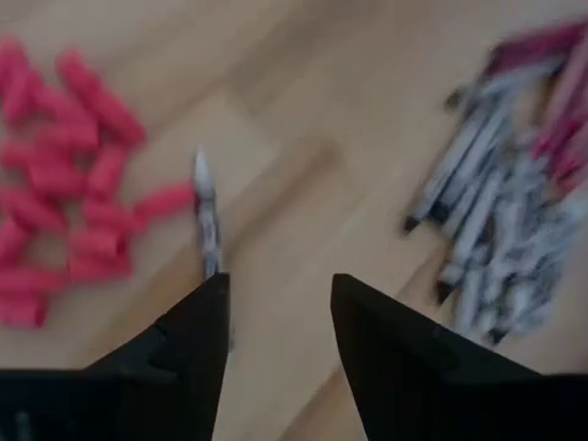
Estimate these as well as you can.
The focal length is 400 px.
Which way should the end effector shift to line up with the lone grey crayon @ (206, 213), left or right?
The lone grey crayon @ (206, 213) lies to the gripper's left.
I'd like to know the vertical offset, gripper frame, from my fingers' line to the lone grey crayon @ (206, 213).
To bring the jaws onto the lone grey crayon @ (206, 213) vertically in the wrist view, the gripper should travel 0.1 cm up.
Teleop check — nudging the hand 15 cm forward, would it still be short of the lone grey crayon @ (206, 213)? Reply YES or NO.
NO
